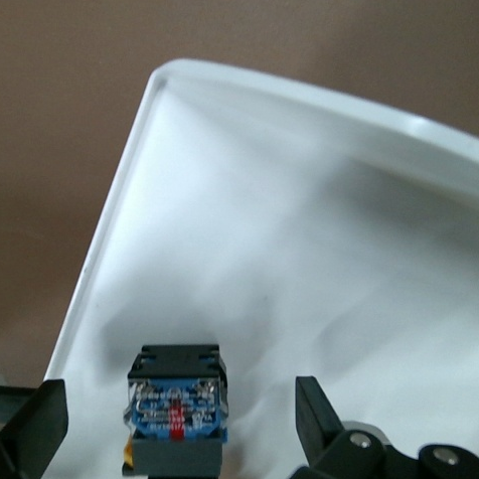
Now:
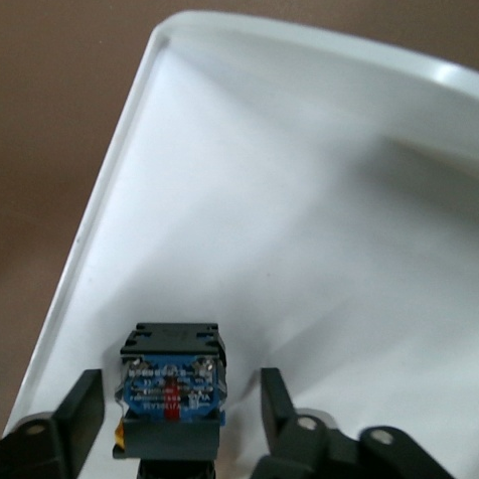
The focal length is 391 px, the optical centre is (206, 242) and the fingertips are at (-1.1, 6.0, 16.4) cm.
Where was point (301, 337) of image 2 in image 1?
[300, 353]
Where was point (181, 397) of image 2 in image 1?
[185, 417]
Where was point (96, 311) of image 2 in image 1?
[103, 335]
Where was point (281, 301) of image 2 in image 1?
[278, 320]
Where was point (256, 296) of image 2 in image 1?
[254, 317]
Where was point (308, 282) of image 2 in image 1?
[303, 303]
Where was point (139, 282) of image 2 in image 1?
[143, 307]
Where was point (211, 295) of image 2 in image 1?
[212, 318]
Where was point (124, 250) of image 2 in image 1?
[129, 278]
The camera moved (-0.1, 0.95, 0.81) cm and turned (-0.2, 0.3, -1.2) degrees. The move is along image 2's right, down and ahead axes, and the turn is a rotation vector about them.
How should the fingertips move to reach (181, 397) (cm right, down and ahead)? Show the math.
Same point in image 1: (185, 417)
Lens distortion: small
Without the rotation = (185, 417) rotated by (0.2, -0.3, 1.2) degrees = (179, 415)
Shift in y = 415 - 397 = 18 px
Pixels from centre = 415 - 242 = 173 px
Depth = (focal length * move down - pixels from centre * move ahead) / shift = (391 * 0.95 - 173 * 0.81) / 18 = (371.45 - 140.13) / 18 = 231.32 / 18 = 12.9 cm
Right of the camera = (x - centre x) * depth / focal length = (181 - 206) * 12.9 / 391 = -0.8 cm
Down from the camera = (y - centre y) * depth / focal length = (397 - 242) * 12.9 / 391 = 5.1 cm
Offset = (right, down, depth) - fingertips = (-0.8, 5.1, 12.9) - (-1.1, 6.0, 16.4) = (0.3, -0.9, -3.5) cm
Would the fingertips close on that exact spot? maybe
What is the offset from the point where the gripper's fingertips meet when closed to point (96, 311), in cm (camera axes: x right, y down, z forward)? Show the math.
Same point in image 1: (103, 335)
Lens distortion: small
Without the rotation = (103, 335) rotated by (0.2, -0.3, 1.2) degrees = (99, 331)
Shift in y = 331 - 311 = 20 px
Pixels from centre = 331 - 242 = 89 px
Depth = (focal length * move down - pixels from centre * move ahead) / shift = (391 * 0.95 - 89 * 0.81) / 20 = (371.45 - 72.09) / 20 = 299.36 / 20 = 15.0 cm
Right of the camera = (x - centre x) * depth / focal length = (96 - 206) * 15.0 / 391 = -4.2 cm
Down from the camera = (y - centre y) * depth / focal length = (311 - 242) * 15.0 / 391 = 2.6 cm
Offset = (right, down, depth) - fingertips = (-4.2, 2.6, 15.0) - (-1.1, 6.0, 16.4) = (-3.1, -3.4, -1.4) cm
Would the fingertips close on that exact spot? no
